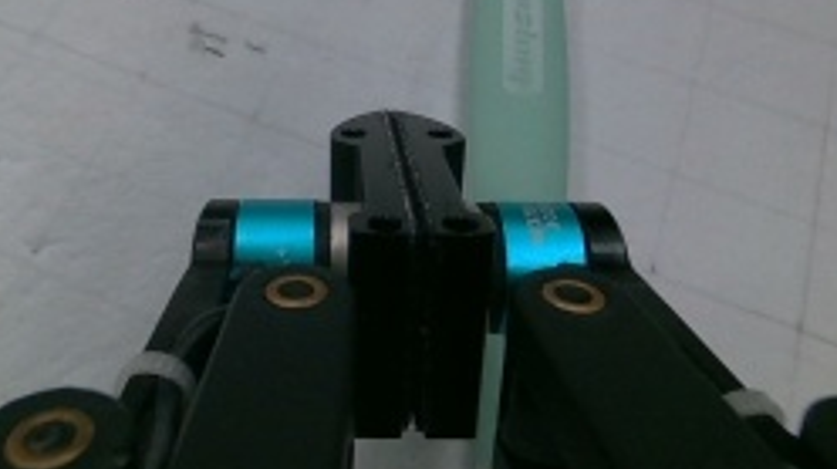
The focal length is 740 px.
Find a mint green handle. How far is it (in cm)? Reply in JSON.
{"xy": [518, 79], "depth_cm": 13.4}
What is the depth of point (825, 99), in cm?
13.5
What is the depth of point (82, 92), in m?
0.136
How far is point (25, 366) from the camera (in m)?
0.113
